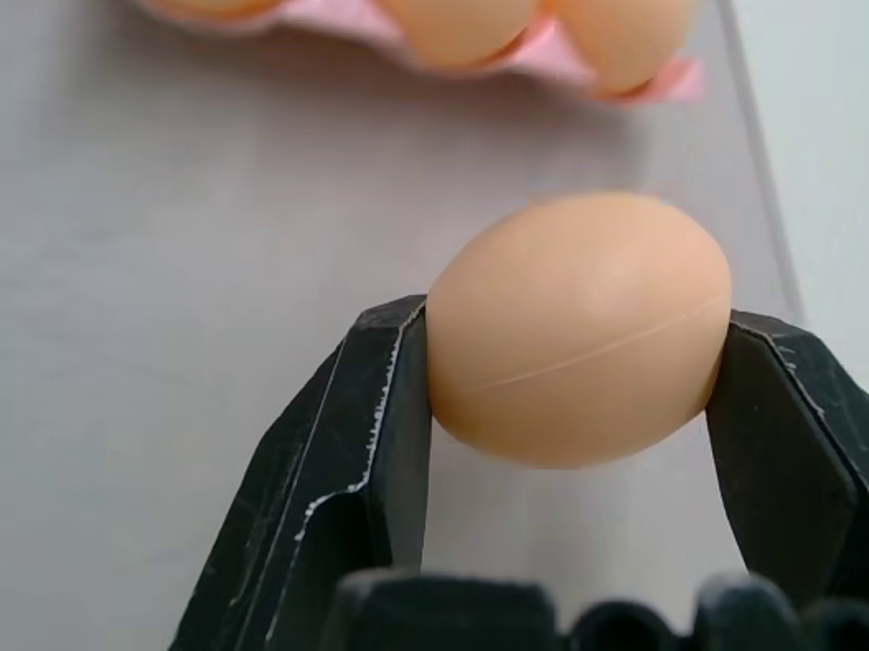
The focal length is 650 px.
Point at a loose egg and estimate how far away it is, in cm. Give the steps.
Position in the image: (577, 325)
Opposite edges: (427, 330), (726, 330)
Size in the image = 726 - 427 = 299 px
Actual size ≈ 4.0 cm
Depth = focal length × actual size / size in the image = 650 × 4.0 / 299 = 8.7 cm
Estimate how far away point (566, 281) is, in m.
0.082
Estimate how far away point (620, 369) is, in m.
0.080
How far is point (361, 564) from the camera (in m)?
0.062
